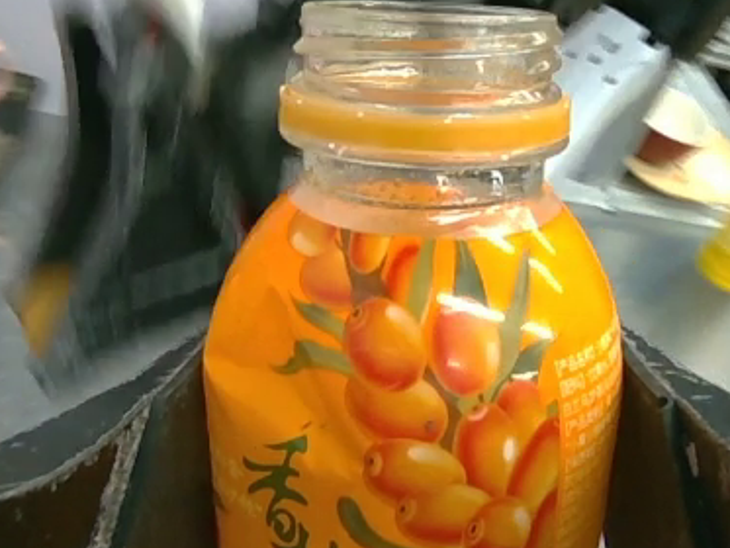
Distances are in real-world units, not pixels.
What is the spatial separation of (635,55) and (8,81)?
583 millimetres

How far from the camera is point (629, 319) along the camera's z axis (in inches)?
29.51

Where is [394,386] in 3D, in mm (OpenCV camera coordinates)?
(4, 13, 93)

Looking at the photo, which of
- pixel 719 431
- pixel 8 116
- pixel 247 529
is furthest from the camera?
pixel 8 116

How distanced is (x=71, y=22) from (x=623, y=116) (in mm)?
686

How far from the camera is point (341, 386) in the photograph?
0.10 m

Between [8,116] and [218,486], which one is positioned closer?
[218,486]

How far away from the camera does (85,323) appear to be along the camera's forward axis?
0.27 metres

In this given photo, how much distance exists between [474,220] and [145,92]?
0.16 meters

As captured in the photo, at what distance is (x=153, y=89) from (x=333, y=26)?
0.14 metres

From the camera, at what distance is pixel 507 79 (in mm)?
95

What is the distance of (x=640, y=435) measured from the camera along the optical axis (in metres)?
0.11

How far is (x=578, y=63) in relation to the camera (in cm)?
51.8

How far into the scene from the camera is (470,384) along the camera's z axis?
0.306 feet

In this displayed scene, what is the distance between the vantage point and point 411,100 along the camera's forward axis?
0.09 meters

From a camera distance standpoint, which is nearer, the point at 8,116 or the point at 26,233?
the point at 26,233

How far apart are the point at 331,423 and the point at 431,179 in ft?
0.11

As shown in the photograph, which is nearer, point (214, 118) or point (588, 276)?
point (588, 276)

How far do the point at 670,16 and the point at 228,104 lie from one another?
1.222 feet

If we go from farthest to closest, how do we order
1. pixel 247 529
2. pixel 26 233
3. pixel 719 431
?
pixel 26 233 > pixel 719 431 > pixel 247 529

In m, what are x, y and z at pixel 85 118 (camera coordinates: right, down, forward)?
(-0.095, -0.053, 0.265)

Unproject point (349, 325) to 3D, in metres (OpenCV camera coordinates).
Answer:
(-0.002, 0.006, 0.096)

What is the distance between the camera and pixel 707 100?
3.537ft
